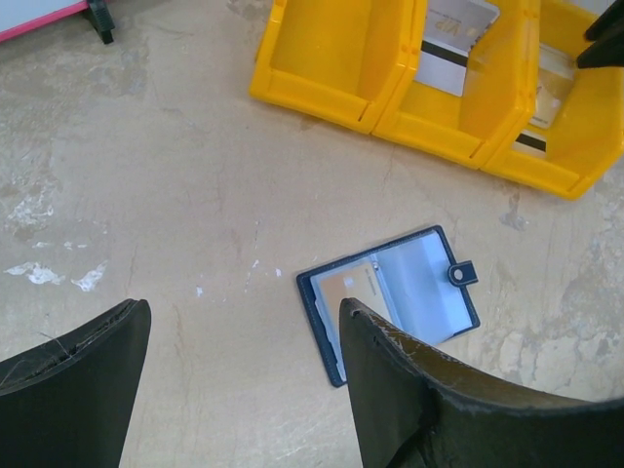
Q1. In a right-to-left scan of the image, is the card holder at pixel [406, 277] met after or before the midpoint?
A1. Before

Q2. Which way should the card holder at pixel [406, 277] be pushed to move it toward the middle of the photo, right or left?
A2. Left

